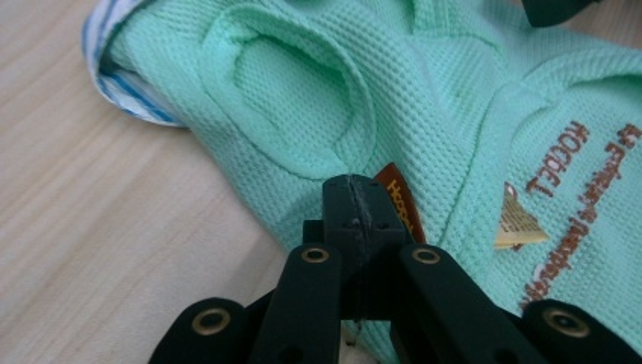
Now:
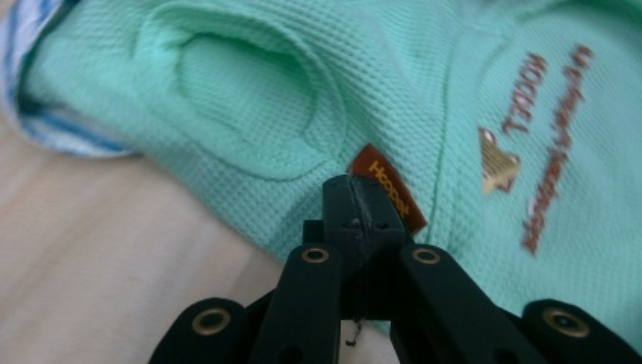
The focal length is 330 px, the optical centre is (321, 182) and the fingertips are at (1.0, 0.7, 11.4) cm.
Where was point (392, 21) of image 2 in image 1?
[439, 62]
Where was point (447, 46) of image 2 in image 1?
[489, 92]
